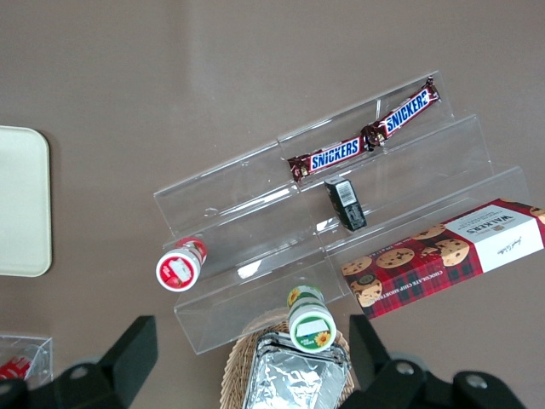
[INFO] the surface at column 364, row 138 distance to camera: 51.0 cm
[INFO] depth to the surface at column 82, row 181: 57.3 cm
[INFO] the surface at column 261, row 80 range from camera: 55.9 cm
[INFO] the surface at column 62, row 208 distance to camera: 57.9 cm
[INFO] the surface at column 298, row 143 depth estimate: 57.2 cm
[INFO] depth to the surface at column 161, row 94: 55.7 cm
